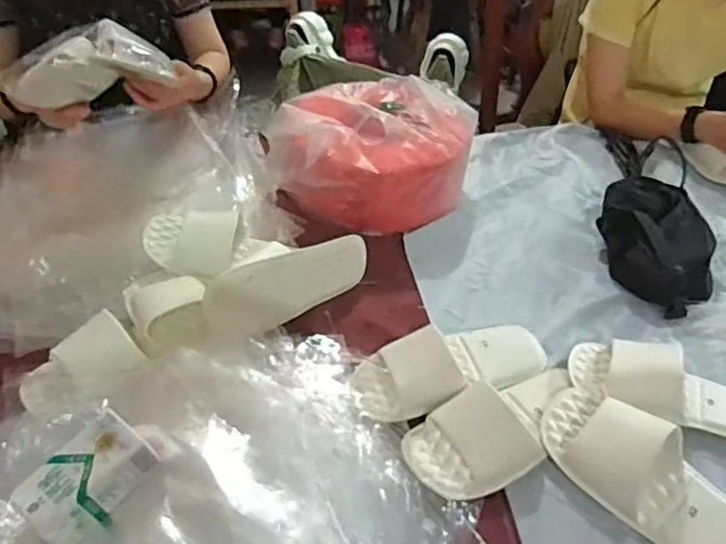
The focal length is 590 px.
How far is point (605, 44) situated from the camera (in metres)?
1.05

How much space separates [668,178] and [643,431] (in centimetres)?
55.3

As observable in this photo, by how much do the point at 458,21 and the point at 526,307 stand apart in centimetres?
188.2

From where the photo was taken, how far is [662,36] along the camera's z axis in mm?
1069

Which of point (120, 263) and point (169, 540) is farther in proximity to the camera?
point (120, 263)

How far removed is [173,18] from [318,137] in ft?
1.70

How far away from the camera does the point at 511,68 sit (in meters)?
1.46

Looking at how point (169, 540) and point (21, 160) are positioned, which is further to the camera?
point (21, 160)

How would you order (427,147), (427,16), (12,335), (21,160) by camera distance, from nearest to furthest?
1. (12,335)
2. (427,147)
3. (21,160)
4. (427,16)

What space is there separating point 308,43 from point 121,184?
66.3 cm

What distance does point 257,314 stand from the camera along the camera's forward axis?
699mm

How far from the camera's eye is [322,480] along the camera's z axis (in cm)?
54.7

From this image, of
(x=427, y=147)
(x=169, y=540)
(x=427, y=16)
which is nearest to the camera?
(x=169, y=540)

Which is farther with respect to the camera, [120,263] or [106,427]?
[120,263]

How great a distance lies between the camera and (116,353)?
63.2cm

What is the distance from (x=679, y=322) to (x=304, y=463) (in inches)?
19.89

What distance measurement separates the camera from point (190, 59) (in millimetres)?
1176

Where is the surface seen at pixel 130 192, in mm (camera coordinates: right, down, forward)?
(-352, -120, 895)

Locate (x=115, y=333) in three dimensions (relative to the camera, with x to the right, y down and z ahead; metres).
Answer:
(-0.273, 0.068, 0.650)

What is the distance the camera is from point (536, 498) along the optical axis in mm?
582

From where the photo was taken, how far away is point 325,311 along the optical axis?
760mm

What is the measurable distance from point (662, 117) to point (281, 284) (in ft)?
2.36

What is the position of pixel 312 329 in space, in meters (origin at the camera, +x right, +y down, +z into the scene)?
(-0.063, 0.073, 0.741)
